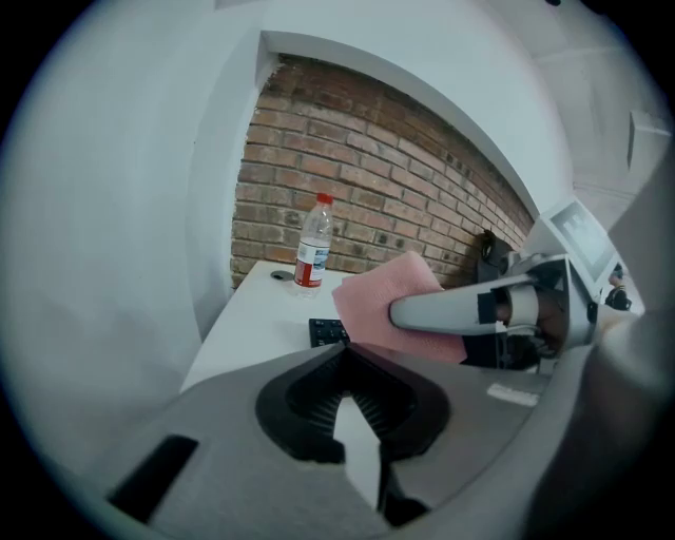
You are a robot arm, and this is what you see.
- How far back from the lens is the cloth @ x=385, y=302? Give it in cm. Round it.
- approx. 13 centimeters
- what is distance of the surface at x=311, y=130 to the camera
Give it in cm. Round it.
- approx. 39 centimeters
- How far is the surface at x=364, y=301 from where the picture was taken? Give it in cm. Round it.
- approx. 14 centimeters
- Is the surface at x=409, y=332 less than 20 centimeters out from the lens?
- yes
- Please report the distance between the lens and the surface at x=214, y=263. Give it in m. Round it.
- approx. 0.39 meters
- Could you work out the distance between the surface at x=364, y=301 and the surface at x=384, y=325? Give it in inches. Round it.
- approx. 1 inch
